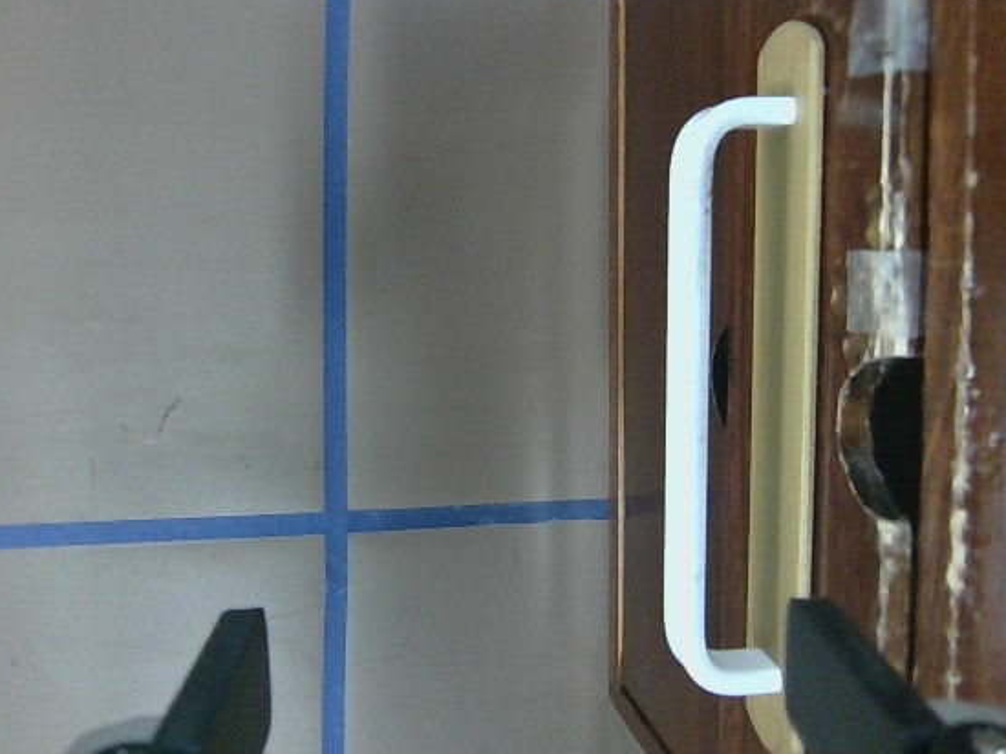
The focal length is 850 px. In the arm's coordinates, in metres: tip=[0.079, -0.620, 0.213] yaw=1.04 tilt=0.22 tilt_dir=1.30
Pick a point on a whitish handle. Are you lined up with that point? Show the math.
Whitish handle: at (728, 672)
Where the gripper would land: (382, 419)
Error right in the image ~ 0.080 m
Error up in the image ~ -0.051 m
Image right, in the arm's axes = (cos(yaw), sin(yaw)) = (cos(1.04), sin(1.04)) = (0.506, 0.862)
Image up, in the arm's axes = (-sin(yaw), cos(yaw)) = (-0.862, 0.506)
Move = error right * image right + error up * image up = 0.080 * (0.506, 0.862) + (-0.051) * (-0.862, 0.506) = (0.084, 0.043) m
Target = tip + move = (0.079, -0.620) + (0.084, 0.043) = (0.163, -0.577) m
Distance to move = sqrt(0.084**2 + 0.043**2) = 0.094 m
Lined up (within 0.02 m)? 0.094 >= 0.02, so no
